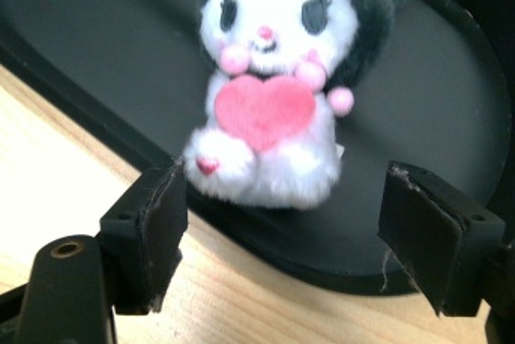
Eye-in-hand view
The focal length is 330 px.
I'm curious, is the pink heart wider than 0.06 meters?
No.
When the pink heart is moved to the plush toy, is the motion up or down in the image?
Up.
